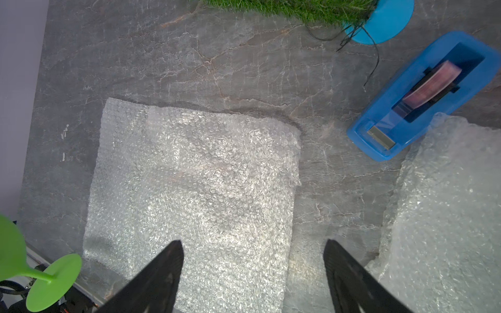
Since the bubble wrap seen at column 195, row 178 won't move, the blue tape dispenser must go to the left in the image to meet it.
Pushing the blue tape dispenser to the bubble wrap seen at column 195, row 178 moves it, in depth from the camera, farther
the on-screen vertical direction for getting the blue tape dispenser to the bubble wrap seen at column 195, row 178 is down
